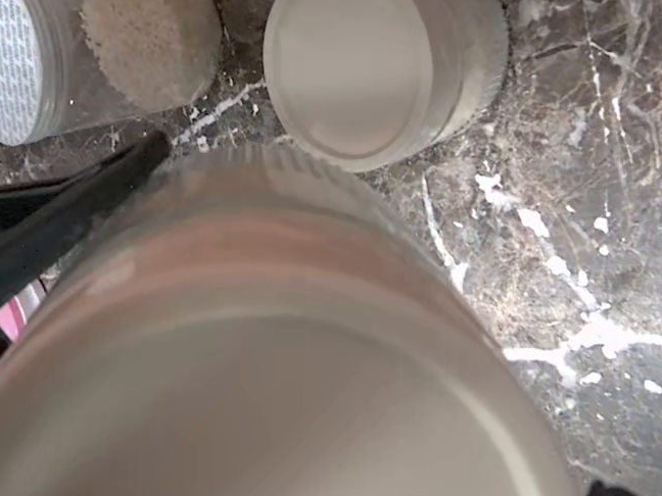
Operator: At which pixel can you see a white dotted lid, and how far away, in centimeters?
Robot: (4, 57), 31.5 centimetres
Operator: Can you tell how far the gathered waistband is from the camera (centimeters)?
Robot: I'd need a view that shows the gathered waistband, and this one doesn't.
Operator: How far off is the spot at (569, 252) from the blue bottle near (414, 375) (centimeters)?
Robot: I don't see the blue bottle anywhere in the frame.
